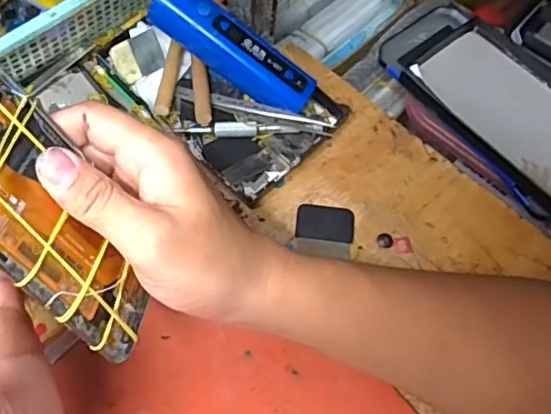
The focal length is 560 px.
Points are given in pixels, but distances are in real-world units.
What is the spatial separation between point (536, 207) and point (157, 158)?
0.306 meters

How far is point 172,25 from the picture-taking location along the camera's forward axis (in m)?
0.385

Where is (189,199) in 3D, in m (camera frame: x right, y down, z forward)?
(-0.040, -0.004, 0.257)

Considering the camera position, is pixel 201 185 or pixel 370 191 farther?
pixel 370 191

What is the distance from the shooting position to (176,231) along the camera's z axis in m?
0.246

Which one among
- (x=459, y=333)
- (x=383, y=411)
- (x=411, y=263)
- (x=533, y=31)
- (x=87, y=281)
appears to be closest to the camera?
(x=87, y=281)

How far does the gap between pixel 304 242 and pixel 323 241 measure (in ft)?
0.044

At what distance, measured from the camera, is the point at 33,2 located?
42.0 centimetres

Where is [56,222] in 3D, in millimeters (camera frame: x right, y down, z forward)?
(-100, 7, 249)

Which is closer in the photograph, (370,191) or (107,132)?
(107,132)

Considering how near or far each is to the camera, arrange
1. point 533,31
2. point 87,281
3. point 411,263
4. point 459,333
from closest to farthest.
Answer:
point 87,281 → point 459,333 → point 411,263 → point 533,31

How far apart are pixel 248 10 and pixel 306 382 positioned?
26.6cm

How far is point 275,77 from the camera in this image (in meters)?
0.399

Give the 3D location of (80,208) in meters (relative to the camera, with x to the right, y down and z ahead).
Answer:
(-0.088, 0.000, 0.247)

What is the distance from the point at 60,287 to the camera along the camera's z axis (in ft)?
0.799

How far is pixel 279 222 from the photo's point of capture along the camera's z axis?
1.323ft

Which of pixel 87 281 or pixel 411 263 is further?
pixel 411 263

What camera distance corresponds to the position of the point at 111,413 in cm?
34.2

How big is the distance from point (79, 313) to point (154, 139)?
0.086m

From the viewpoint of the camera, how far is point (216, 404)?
35.0cm

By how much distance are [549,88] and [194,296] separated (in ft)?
1.205

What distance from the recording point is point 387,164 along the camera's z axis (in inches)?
16.73

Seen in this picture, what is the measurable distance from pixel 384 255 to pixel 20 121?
25.4 cm
